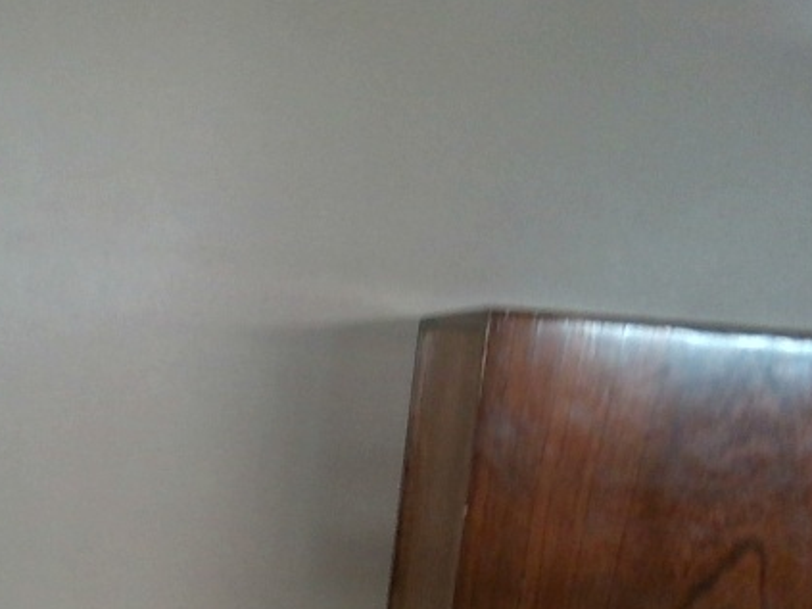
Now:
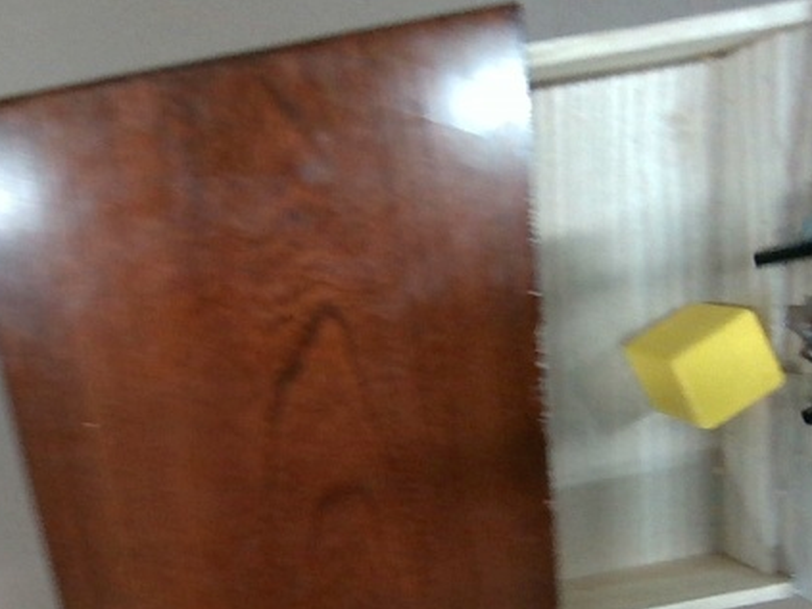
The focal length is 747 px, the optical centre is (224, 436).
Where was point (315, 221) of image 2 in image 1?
[766, 472]
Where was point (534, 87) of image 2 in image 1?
out of view
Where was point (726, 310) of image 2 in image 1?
out of view
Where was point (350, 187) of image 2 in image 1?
[804, 453]
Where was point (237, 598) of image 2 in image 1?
out of view
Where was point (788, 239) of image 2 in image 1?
out of view
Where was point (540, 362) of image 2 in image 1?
out of view
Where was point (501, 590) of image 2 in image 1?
out of view
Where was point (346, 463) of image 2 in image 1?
out of view
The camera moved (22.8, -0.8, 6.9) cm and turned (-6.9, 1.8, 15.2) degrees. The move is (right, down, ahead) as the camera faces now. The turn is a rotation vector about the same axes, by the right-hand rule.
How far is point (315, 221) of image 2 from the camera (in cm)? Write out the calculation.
In image 1: (766, 472)
Lens distortion: small
Corrected for the turn = (766, 472) rotated by (6.9, -1.8, -15.2) degrees = (717, 244)
Parallax in x = 717 - 315 = 402 px
Pixels from centre = 717 - 224 = 493 px
Depth = (focal length * move right - pixels from centre * move ahead) / parallax = (747 * 22.8 - 493 * 6.9) / 402 = (17031.6 - 3401.7) / 402 = 13629.9 / 402 = 33.9 cm
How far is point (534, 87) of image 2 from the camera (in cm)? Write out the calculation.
In image 1: out of view, so can't triangulate
Estimated depth ≈ 40.6 cm
